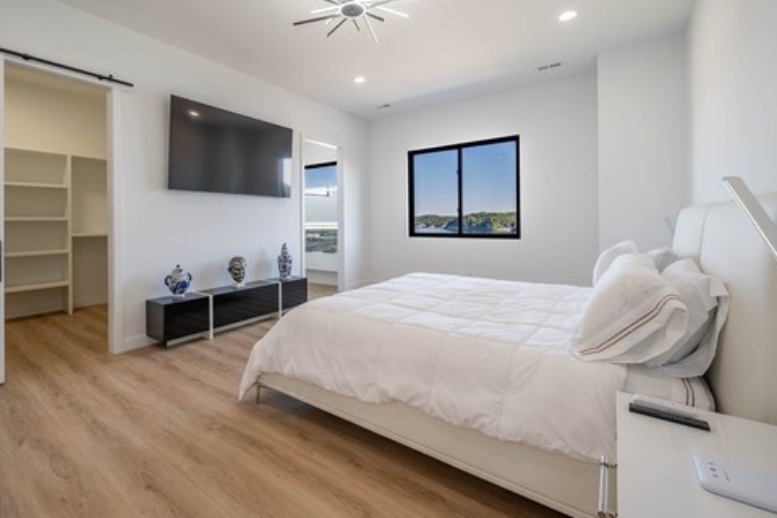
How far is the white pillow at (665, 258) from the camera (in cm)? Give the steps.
Edge pixels: (652, 263), (672, 249)
Real size ≈ 13.5 cm
Size in pixels = sqrt((672 - 652)^2 + (263 - 249)^2) = 24 px
Focal length ≈ 360 px
Depth = focal length * real size / size in pixels = 360 * 13.5 / 24 = 202.5 cm
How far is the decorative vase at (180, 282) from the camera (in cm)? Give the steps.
Edge pixels: (188, 271), (169, 293)
Real size ≈ 27.5 cm
Size in pixels = sqrt((188 - 169)^2 + (293 - 271)^2) = 29 px
Depth = focal length * real size / size in pixels = 360 * 27.5 / 29 = 341.4 cm
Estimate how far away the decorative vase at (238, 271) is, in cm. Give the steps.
Edge pixels: (238, 255), (236, 287)
Real size ≈ 35.0 cm
Size in pixels = sqrt((238 - 236)^2 + (287 - 255)^2) = 32 px
Depth = focal length * real size / size in pixels = 360 * 35.0 / 32 = 393.8 cm
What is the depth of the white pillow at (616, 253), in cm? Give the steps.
Edge pixels: (591, 280), (637, 246)
Real size ≈ 36.7 cm
Size in pixels = sqrt((637 - 591)^2 + (280 - 246)^2) = 57 px
Depth = focal length * real size / size in pixels = 360 * 36.7 / 57 = 231.8 cm
